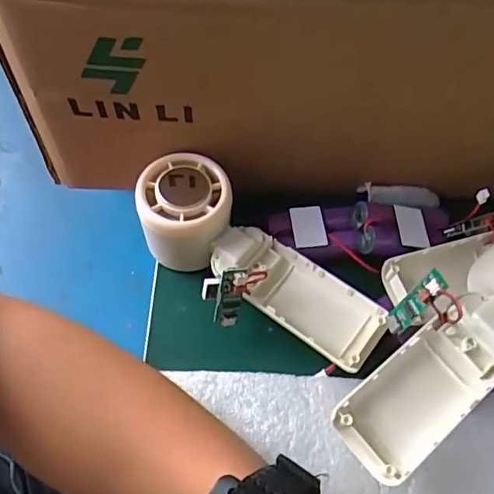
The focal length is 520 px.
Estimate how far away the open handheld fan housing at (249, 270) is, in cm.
30.3
